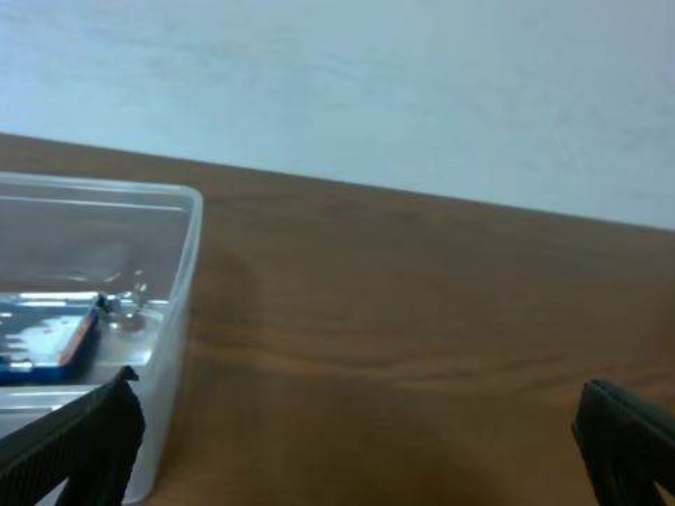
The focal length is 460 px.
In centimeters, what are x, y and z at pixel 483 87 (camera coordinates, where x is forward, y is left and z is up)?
(53.6, -17.4, 19.7)

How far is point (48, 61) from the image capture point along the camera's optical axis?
1.750 ft

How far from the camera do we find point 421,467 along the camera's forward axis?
0.899 feet

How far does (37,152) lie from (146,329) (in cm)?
36.0

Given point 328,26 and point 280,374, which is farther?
point 328,26

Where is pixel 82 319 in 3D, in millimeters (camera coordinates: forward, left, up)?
(320, 176, -46)

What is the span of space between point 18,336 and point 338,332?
216mm

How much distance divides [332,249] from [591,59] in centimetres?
37.7

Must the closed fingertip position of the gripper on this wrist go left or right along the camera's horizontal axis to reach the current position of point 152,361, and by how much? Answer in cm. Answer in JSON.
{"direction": "left", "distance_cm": 8.4}

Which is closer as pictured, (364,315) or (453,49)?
(364,315)

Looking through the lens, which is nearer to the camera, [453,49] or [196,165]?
[453,49]

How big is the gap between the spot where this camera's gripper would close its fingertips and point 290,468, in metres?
0.193

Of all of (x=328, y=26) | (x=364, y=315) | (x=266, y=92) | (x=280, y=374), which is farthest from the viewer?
(x=266, y=92)

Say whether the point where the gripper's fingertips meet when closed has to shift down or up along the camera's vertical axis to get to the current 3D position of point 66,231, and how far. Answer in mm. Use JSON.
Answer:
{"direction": "up", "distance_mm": 50}

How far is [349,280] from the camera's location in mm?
429

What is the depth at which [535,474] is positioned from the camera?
0.280 metres

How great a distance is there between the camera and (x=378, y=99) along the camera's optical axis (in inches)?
21.47

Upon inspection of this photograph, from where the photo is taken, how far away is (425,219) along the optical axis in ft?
1.829

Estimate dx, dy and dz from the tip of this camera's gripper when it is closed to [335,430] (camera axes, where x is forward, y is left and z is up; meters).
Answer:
(0.194, 0.004, -0.078)

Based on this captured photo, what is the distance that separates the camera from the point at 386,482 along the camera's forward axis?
263mm

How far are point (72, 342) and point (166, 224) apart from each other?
0.098m

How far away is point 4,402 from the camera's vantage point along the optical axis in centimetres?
17.7

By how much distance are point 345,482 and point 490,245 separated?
34.9 centimetres

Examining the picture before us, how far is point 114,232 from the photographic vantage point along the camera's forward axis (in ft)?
1.103

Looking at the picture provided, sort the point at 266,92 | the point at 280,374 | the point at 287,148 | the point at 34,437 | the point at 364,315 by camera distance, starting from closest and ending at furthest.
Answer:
the point at 34,437
the point at 280,374
the point at 364,315
the point at 266,92
the point at 287,148

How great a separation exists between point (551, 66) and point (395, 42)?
0.612 feet

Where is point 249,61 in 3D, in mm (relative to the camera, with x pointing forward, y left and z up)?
(525, 100, 221)
